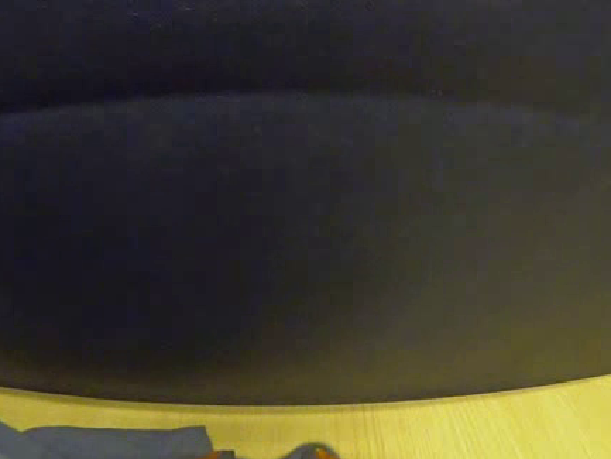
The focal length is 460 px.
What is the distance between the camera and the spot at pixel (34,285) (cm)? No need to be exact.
18

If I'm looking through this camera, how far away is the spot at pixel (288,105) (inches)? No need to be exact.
6

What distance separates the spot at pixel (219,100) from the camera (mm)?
139

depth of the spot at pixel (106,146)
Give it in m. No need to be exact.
0.14

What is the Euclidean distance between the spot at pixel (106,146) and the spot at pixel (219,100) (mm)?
44

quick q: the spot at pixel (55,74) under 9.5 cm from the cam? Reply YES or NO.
NO

